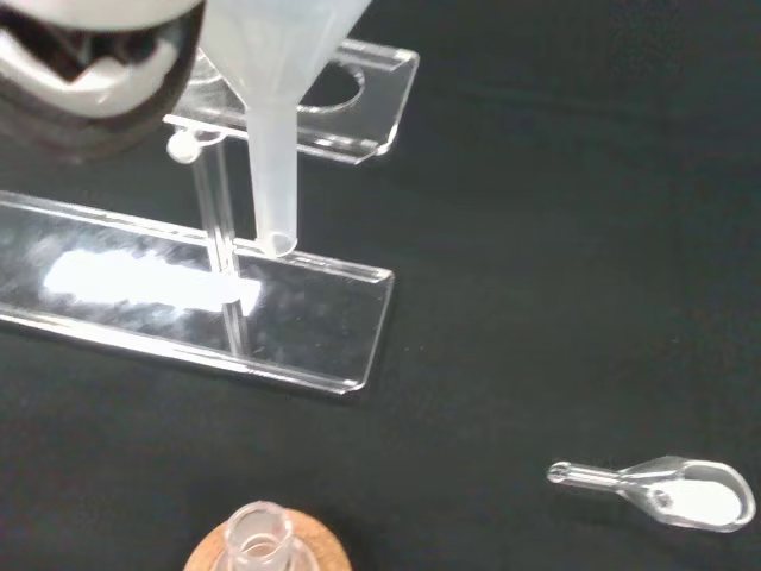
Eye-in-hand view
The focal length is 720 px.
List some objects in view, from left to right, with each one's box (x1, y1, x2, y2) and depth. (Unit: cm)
clear acrylic stand: [0, 100, 394, 395]; 47.9 cm
clear glass flask: [215, 502, 320, 571]; 30.0 cm

